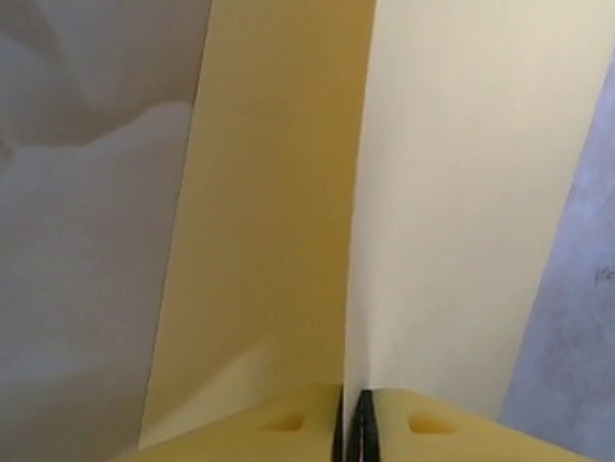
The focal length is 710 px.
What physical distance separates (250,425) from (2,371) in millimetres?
29

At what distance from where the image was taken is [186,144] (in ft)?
0.288

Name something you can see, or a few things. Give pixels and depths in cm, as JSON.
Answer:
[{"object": "sheet", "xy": [509, 85], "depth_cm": 12.5}]

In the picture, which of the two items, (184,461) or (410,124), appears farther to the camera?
(410,124)

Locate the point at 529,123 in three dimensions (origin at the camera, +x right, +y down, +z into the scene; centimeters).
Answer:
(4.4, -2.1, 13.6)

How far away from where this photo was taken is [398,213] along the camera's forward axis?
116 millimetres

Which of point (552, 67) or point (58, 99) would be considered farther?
point (552, 67)

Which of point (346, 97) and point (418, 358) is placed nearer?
point (346, 97)

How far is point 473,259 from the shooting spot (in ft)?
0.458

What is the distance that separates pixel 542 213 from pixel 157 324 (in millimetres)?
94

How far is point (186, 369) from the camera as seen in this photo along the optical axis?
3.97 inches

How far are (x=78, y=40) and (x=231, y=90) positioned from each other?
2.0 centimetres

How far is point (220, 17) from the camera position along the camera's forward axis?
0.083 meters

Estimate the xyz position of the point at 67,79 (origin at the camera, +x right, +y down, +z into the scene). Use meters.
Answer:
(-0.025, -0.016, 0.075)

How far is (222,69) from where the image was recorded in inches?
3.39

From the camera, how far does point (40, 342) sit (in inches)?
3.36

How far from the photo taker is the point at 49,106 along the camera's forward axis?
7.5 centimetres
